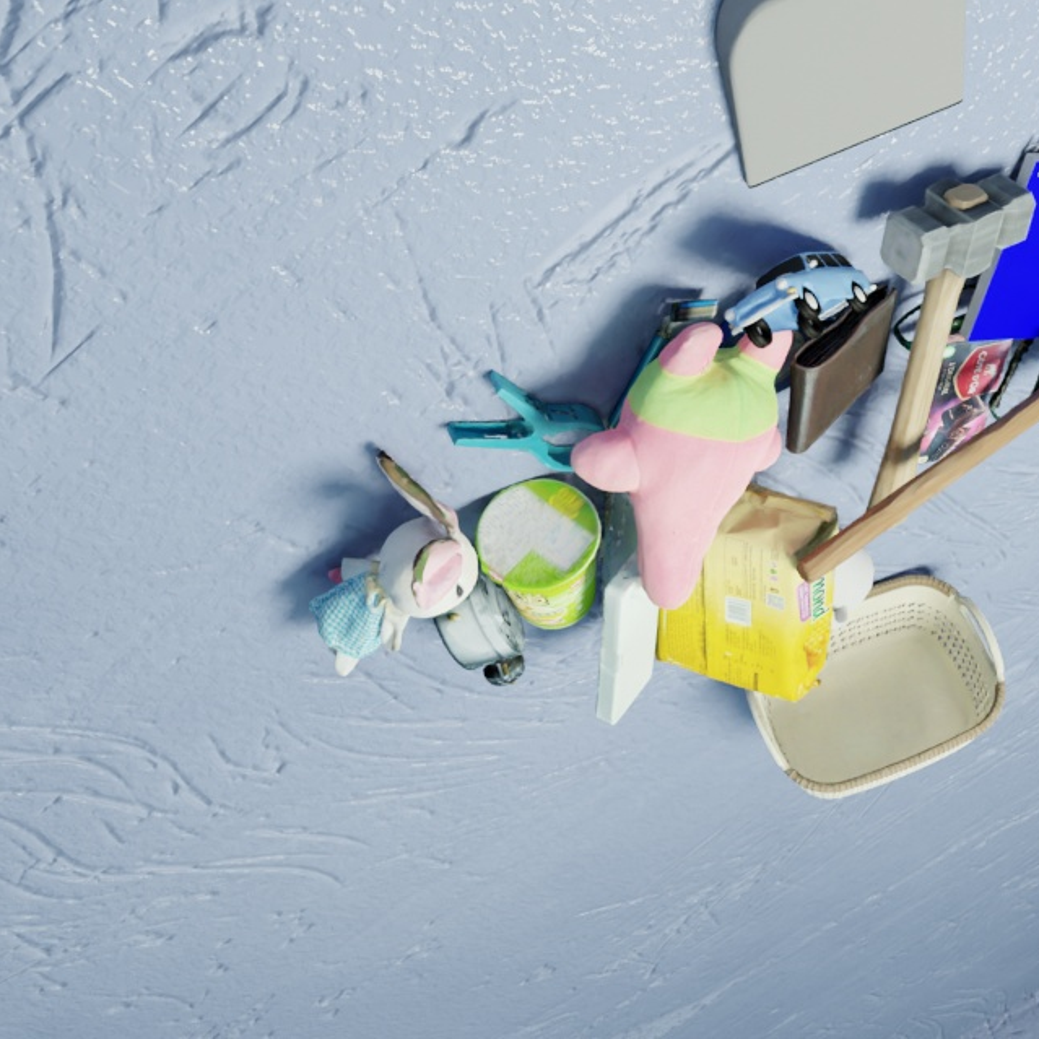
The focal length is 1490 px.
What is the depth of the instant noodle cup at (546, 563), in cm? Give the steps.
Endpoints: (537, 477), (538, 628)
True span ≈ 12.2 cm
Apparent span = √((538 - 537)² + (628 - 477)²) = 151 px
Depth = focal length × true span / apparent span = 1490 × 12.2 / 151 = 120.4 cm
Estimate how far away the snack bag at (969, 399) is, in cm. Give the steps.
Endpoints: (964, 340), (930, 464)
True span ≈ 11.1 cm
Apparent span = √((964 - 930)² + (464 - 340)²) = 129 px
Depth = focal length × true span / apparent span = 1490 × 11.1 / 129 = 128.2 cm
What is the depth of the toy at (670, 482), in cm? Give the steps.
Endpoints: (791, 332), (639, 571)
True span ≈ 21.2 cm
Apparent span = √((791 - 639)² + (571 - 332)²) = 283 px
Depth = focal length × true span / apparent span = 1490 × 21.2 / 283 = 111.6 cm
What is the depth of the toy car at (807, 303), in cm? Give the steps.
Endpoints: (735, 336), (835, 253)
True span ≈ 9.3 cm
Apparent span = √((835 - 735)² + (336 - 253)²) = 130 px
Depth = focal length × true span / apparent span = 1490 × 9.3 / 130 = 106.6 cm
